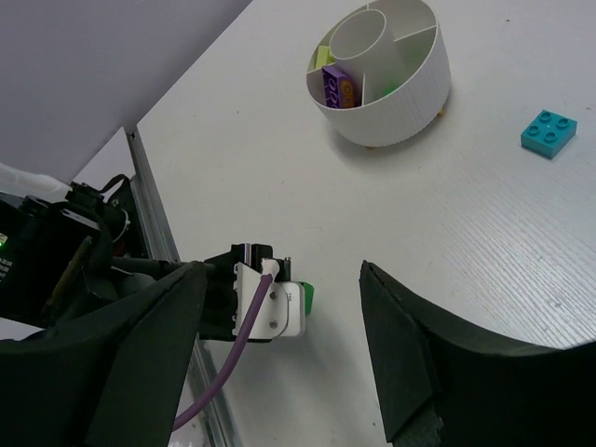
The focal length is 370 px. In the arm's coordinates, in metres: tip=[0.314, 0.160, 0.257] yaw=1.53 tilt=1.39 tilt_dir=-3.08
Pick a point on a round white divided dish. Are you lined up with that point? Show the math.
Round white divided dish: at (387, 46)
Spot straight below the gripper: (423, 352)
Offset right in the picture ≈ 0.034 m, ignoring height (the point only appears left of the landing spot because of the viewpoint)
Offset up in the picture ≈ 0.272 m
Picture right, in the arm's axes = (cos(yaw), sin(yaw)) = (cos(1.53), sin(1.53)) = (0.041, 0.999)
Picture up, in the arm's axes = (-sin(yaw), cos(yaw)) = (-0.999, 0.041)
Move = offset right × picture right + offset up × picture up = 0.034 × (0.041, 0.999) + 0.272 × (-0.999, 0.041) = (-0.270, 0.045) m
Target = tip + move = (0.314, 0.160) + (-0.270, 0.045) = (0.044, 0.205) m
Length of the move = √((-0.270)² + 0.045²) = 0.274 m
Lined up (within 0.02 m)? 0.274 ≥ 0.02, so no
